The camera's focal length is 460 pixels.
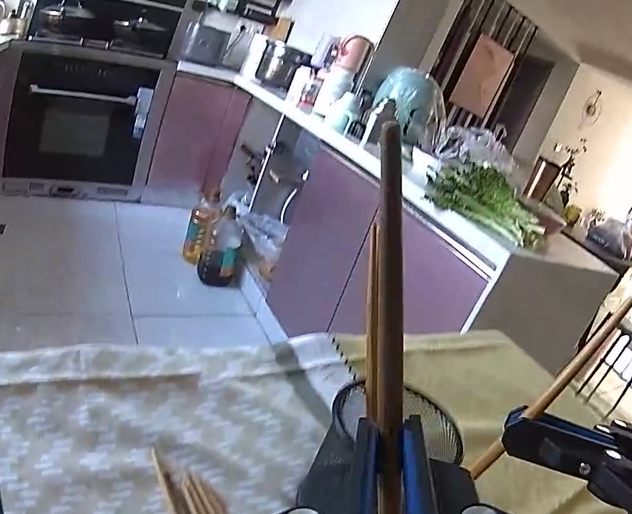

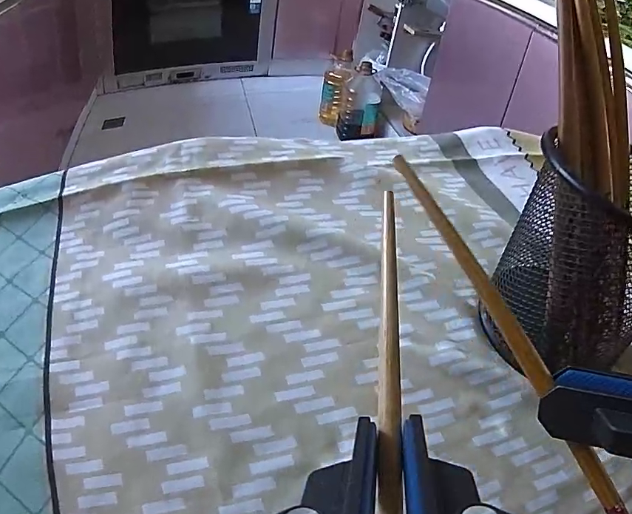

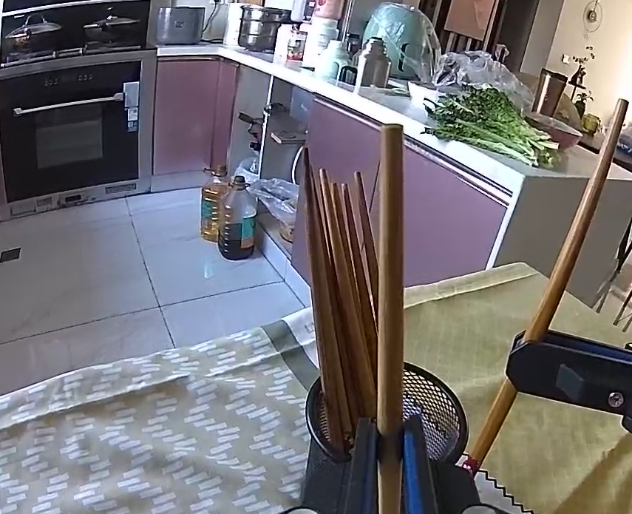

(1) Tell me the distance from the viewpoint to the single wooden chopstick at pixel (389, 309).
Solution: The depth of the single wooden chopstick at pixel (389, 309) is 0.12 m.
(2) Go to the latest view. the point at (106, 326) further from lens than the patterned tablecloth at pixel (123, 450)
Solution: yep
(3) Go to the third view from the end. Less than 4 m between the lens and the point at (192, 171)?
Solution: yep
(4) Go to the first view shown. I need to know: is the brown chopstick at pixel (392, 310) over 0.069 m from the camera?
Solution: yep
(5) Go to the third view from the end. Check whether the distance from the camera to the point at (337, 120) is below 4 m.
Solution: yep
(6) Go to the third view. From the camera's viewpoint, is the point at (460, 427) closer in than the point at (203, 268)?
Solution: yep
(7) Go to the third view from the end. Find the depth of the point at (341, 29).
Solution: The image puts the point at (341, 29) at a depth of 2.06 m.
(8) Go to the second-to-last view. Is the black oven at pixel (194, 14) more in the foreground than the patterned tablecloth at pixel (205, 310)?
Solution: nope
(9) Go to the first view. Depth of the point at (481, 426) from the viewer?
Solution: Seen from the camera, the point at (481, 426) lies at a depth of 0.44 m.
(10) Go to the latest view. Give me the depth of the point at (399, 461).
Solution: Looking through the camera, the point at (399, 461) is about 0.11 m away.
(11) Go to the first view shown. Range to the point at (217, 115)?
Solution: The camera sees the point at (217, 115) at a depth of 2.35 m.
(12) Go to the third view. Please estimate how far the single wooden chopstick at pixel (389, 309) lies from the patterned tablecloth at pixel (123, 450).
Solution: The real-world distance between the single wooden chopstick at pixel (389, 309) and the patterned tablecloth at pixel (123, 450) is approximately 0.26 m.
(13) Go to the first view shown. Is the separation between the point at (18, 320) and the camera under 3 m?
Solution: yep
